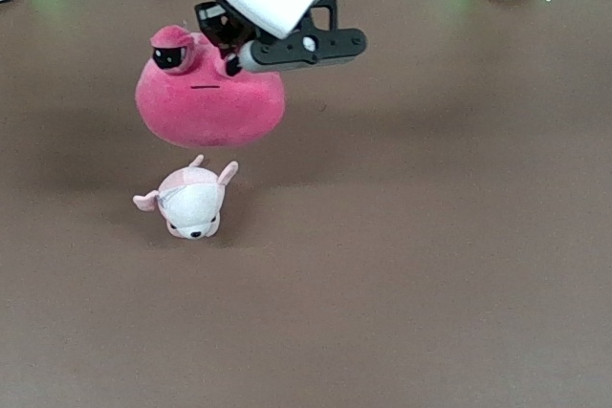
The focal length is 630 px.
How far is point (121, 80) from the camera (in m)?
1.236
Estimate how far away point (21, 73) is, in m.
1.237
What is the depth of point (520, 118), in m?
1.183
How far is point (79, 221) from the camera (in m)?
1.129
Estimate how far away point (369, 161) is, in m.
1.154
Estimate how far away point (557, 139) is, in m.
1.165
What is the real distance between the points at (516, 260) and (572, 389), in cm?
21.9
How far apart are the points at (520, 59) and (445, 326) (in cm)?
54.8
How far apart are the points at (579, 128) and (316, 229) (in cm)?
53.8
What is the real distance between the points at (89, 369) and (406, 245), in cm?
57.5
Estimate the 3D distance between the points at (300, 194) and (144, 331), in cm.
36.1
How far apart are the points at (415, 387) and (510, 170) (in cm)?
42.9
